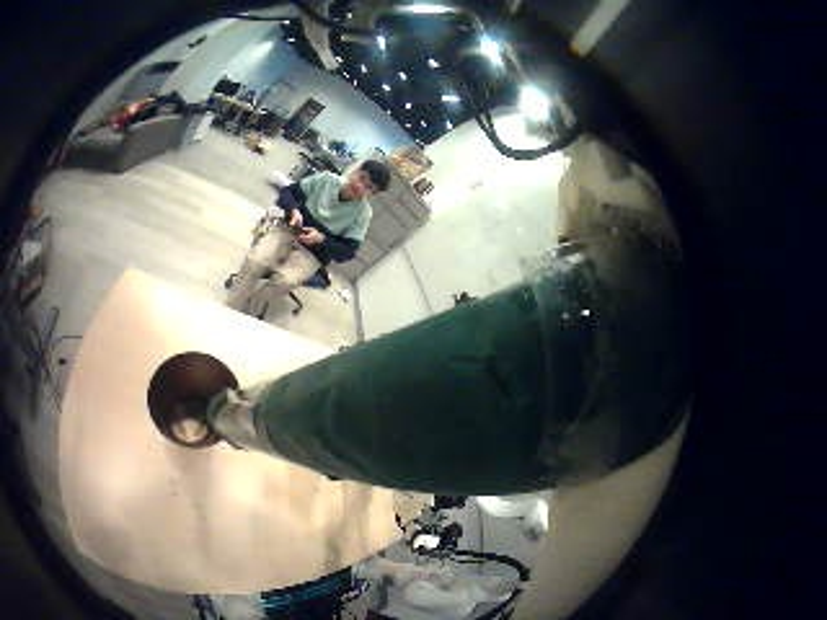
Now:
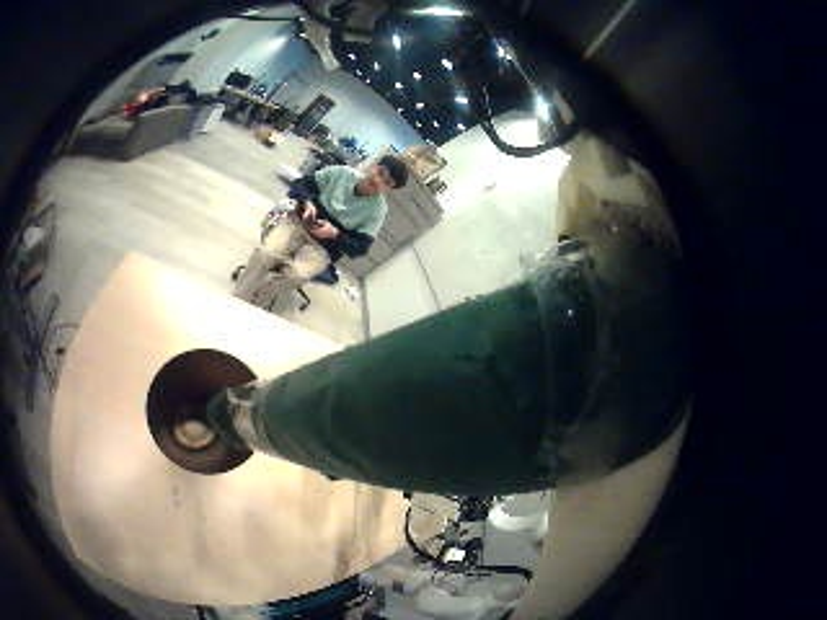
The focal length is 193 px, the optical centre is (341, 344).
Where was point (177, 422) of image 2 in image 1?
[173, 419]
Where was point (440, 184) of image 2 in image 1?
[427, 185]
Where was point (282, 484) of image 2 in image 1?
[274, 478]
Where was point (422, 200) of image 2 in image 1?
[409, 201]
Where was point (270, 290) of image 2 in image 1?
[261, 296]
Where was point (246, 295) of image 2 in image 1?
[239, 302]
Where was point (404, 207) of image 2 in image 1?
[392, 210]
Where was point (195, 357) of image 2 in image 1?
[188, 361]
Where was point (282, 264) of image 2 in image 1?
[272, 272]
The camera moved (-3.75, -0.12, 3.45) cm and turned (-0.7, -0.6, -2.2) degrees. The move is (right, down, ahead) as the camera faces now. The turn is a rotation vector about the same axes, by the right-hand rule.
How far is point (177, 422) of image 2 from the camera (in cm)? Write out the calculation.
Same point in image 1: (173, 419)
Lens distortion: too large to triangulate
Estimated depth ≈ 17.4 cm
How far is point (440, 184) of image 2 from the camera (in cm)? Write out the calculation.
Same point in image 1: (427, 185)
Lens distortion: too large to triangulate
Estimated depth ≈ 149.0 cm
